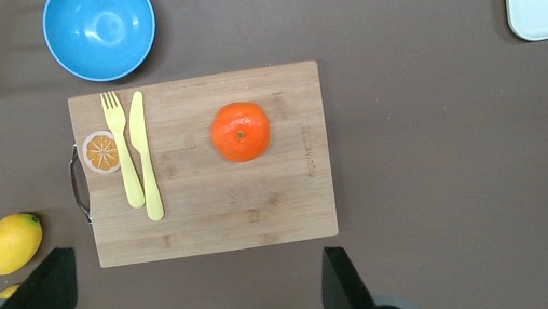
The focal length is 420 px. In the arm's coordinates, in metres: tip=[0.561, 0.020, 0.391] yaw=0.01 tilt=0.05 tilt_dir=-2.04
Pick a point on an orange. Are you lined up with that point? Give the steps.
Orange: pixel (241, 132)
Spot straight below the gripper: (225, 112)
Error right in the image ≈ 0.019 m
Error up in the image ≈ -0.021 m
Image right, in the arm's axes = (cos(yaw), sin(yaw)) = (cos(0.01), sin(0.01)) = (1.000, 0.010)
Image up, in the arm's axes = (-sin(yaw), cos(yaw)) = (-0.010, 1.000)
Move = error right × image right + error up × image up = 0.019 × (1.000, 0.010) + (-0.021) × (-0.010, 1.000) = (0.019, -0.021) m
Goal = tip + move = (0.561, 0.020) + (0.019, -0.021) = (0.580, -0.001) m
Length of the move = √(0.019² + (-0.021)²) = 0.028 m
Lined up (within 0.02 m)? 0.028 ≥ 0.02, so no
